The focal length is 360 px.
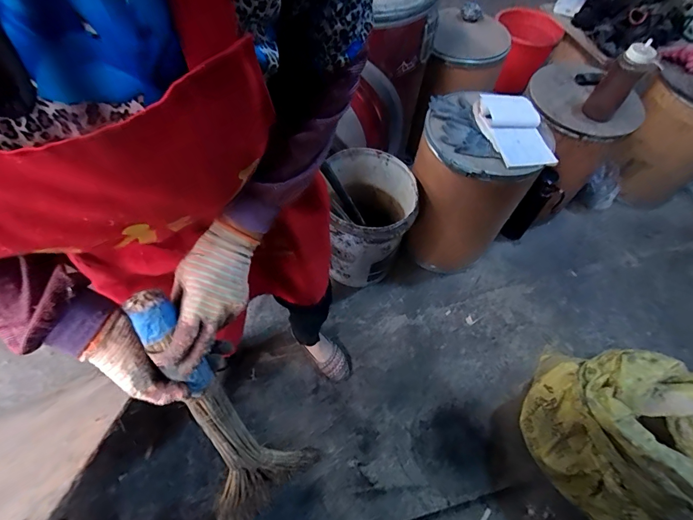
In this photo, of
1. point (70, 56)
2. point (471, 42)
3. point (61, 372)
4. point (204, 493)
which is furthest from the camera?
point (471, 42)

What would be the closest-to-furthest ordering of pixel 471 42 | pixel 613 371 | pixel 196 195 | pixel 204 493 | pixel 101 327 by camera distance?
pixel 196 195 < pixel 101 327 < pixel 613 371 < pixel 204 493 < pixel 471 42

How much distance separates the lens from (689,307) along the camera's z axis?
4.520 ft

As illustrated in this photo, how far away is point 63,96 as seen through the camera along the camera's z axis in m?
0.18

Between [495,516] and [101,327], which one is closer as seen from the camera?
[101,327]

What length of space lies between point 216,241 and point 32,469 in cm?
51.2

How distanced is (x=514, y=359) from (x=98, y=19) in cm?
128.3

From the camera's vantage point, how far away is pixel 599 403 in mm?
762

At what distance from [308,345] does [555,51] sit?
63.10 inches

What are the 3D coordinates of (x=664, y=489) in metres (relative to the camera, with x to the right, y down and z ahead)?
(0.585, 0.422, 0.668)

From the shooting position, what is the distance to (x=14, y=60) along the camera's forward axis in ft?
0.54

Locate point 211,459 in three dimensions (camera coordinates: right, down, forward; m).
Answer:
(-0.349, 0.515, 0.936)

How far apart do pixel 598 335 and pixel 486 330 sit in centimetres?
41.1

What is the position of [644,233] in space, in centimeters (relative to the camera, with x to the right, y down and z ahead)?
(122.2, -11.0, 149.0)

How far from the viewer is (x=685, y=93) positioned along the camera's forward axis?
1.32 metres

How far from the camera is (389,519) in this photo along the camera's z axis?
91.2 cm

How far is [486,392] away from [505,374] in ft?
0.31

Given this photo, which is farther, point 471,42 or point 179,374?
point 471,42

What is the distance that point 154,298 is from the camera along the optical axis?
0.36m

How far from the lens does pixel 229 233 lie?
0.40 metres

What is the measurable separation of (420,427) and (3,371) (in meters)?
1.19

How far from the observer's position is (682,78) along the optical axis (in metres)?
1.31

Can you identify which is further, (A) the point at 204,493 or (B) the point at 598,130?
(B) the point at 598,130
